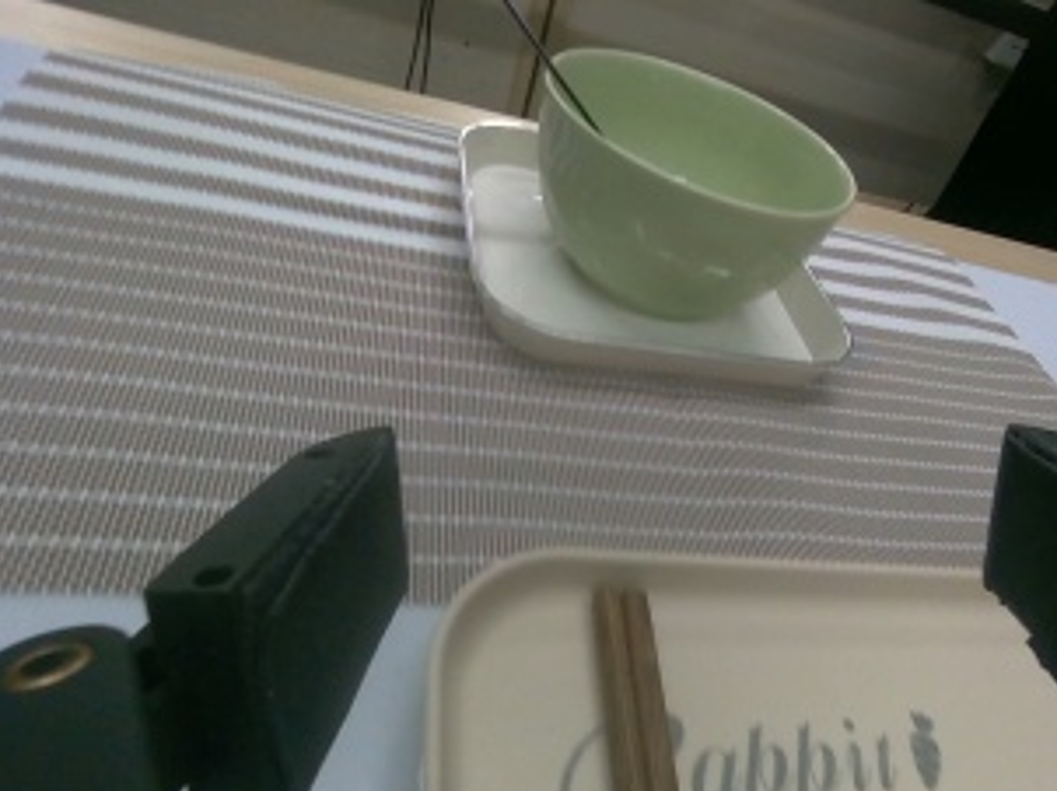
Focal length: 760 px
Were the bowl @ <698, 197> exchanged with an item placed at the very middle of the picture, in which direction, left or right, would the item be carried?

right

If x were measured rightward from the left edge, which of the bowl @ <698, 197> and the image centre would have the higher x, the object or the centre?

the object

